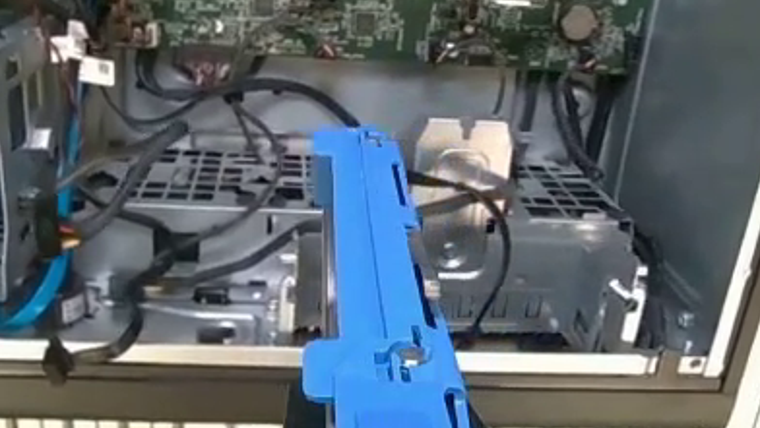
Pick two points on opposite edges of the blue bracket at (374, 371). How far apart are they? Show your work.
True span ≈ 2.7 cm
Endpoints: (303, 387), (455, 355)
Apparent span = √((455 - 303)² + (387 - 355)²) = 155 px
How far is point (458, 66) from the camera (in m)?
0.471
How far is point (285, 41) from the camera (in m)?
0.451
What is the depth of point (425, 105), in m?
0.481
